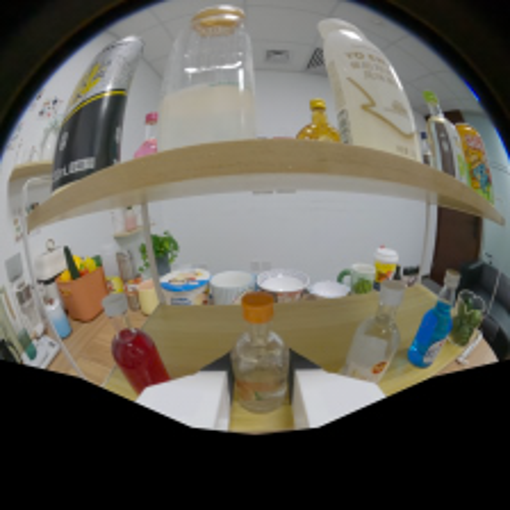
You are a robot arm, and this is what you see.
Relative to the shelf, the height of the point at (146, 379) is 0.036 m.
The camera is 0.150 m above the shelf.
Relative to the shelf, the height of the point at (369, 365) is 0.043 m.
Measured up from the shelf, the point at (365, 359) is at 0.046 m.
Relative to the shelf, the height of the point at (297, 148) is 0.166 m.
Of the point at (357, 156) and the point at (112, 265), the point at (357, 156) is higher.
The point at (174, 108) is 0.198 m above the shelf.
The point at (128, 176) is 0.164 m above the shelf.
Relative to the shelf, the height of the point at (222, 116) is 0.190 m.
